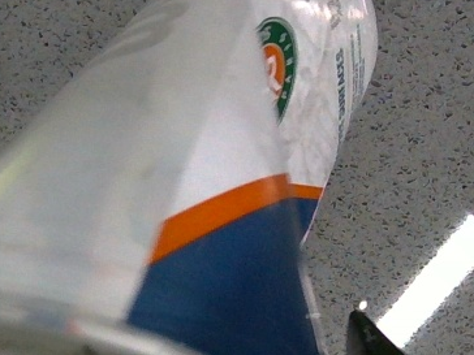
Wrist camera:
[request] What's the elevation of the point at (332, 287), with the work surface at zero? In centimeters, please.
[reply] 0.0cm
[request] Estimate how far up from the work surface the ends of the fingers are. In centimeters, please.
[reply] 17.1cm
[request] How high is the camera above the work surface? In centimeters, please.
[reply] 24.9cm
